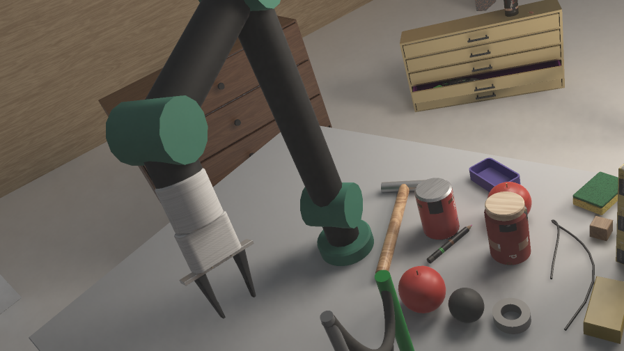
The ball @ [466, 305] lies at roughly 826 millimeters from the camera.
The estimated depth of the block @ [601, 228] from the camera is 897 millimeters.
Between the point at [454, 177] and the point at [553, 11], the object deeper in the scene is the point at [553, 11].
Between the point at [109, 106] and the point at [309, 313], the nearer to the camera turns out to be the point at [309, 313].
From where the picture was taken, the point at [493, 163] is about 1149 millimeters away.
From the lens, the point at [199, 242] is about 708 millimeters away.
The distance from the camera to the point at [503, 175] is 1128 millimeters.
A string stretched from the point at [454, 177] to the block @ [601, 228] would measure 348 millimeters.
